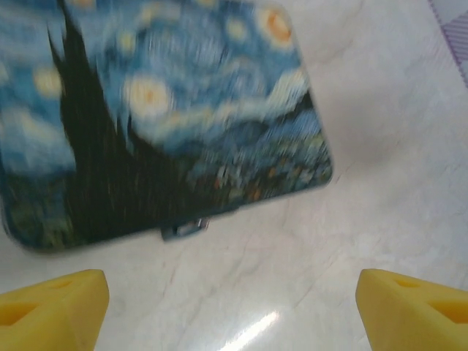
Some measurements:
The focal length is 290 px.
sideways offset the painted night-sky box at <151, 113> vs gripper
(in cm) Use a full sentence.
The lateral offset of the painted night-sky box at <151, 113> from the gripper fingertips is 3.7 centimetres to the left.
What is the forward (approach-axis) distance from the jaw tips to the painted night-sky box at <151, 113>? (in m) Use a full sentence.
Looking down the gripper's axis, the fingertips are behind the painted night-sky box at <151, 113> by 0.065 metres.
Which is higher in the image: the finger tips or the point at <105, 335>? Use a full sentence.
In the image, the finger tips appear higher than the point at <105, 335>.
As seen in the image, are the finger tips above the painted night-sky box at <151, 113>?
No.
